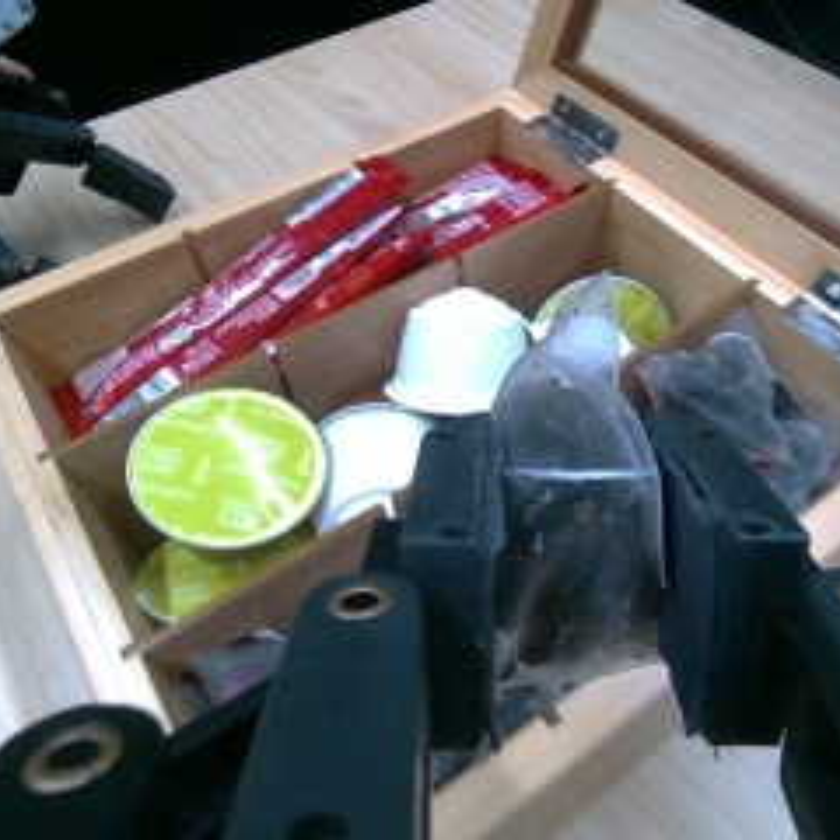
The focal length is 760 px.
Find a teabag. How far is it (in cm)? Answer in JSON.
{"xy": [579, 575], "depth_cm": 9.0}
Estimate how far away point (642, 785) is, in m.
0.224
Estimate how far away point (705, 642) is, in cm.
7.9
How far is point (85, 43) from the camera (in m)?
1.251
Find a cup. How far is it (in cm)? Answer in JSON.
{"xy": [463, 341], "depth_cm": 23.7}
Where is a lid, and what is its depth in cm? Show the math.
Location: (229, 460)
Opposite edges: (127, 469), (323, 469)
Size in the image = 323 - 127 = 196 px
Physical size: about 5.2 cm
Distance from the camera = focal length * physical size / size in the image = 760 * 5.2 / 196 = 20.2 cm
